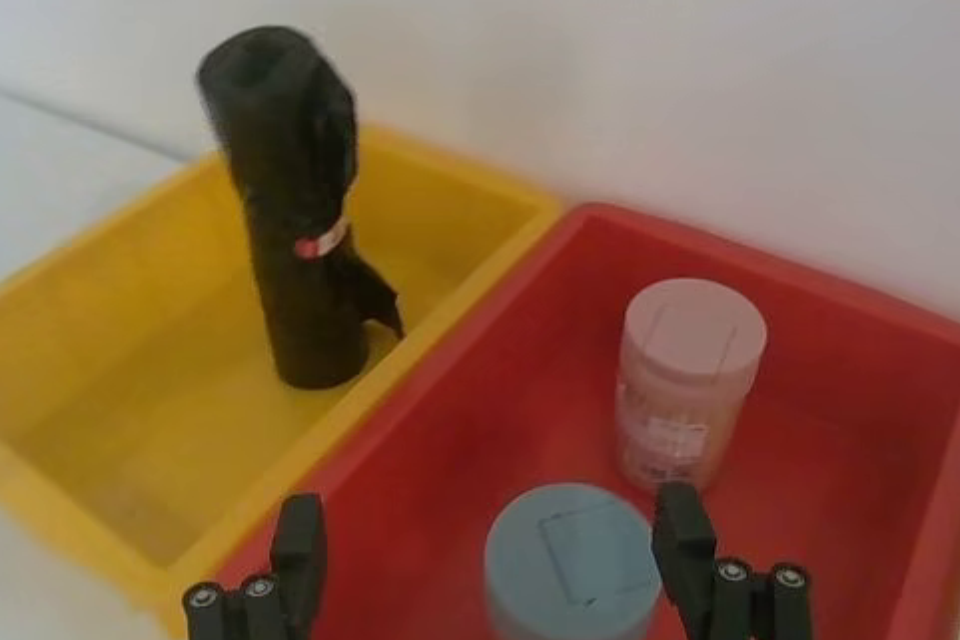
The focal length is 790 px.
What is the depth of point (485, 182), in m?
0.378
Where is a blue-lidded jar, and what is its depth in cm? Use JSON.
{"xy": [573, 587], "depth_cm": 21.0}
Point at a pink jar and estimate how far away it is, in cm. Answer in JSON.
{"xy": [685, 365], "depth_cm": 26.9}
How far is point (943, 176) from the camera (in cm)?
29.0
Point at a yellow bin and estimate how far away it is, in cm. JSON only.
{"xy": [74, 405], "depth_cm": 37.5}
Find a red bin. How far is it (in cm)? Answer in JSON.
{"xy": [895, 445], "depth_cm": 32.8}
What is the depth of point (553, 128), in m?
0.368
